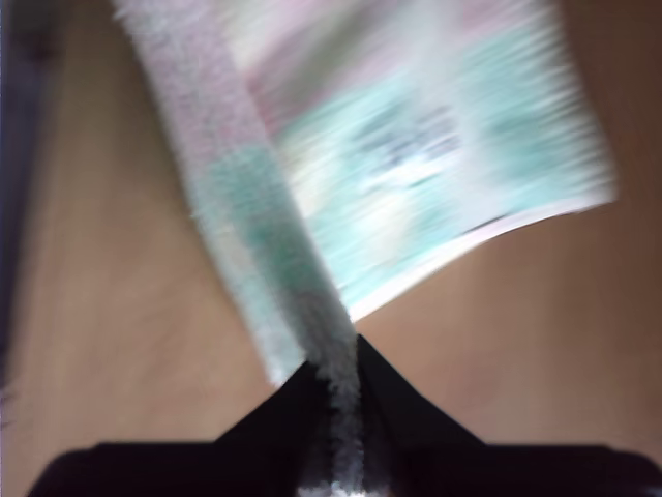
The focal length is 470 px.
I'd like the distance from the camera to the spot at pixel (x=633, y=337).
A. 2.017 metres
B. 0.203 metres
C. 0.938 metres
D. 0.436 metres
B. 0.203 metres
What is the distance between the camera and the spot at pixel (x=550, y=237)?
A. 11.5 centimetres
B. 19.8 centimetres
B. 19.8 centimetres
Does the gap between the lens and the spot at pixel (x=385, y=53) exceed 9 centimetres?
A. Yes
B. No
A. Yes
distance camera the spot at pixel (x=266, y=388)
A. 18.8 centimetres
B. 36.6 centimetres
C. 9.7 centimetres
A. 18.8 centimetres
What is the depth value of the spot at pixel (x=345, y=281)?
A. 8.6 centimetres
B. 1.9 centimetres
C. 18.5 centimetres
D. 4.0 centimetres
C. 18.5 centimetres
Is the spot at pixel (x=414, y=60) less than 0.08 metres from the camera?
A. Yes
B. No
B. No
